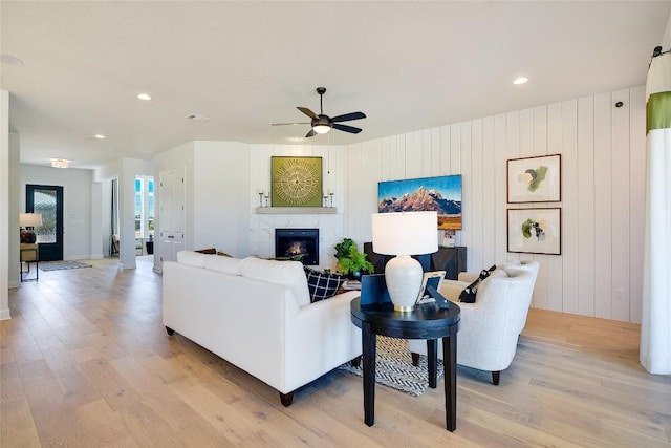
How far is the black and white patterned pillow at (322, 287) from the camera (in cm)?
246.5
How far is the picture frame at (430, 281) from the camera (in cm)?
221.9
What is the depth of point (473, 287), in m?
2.641
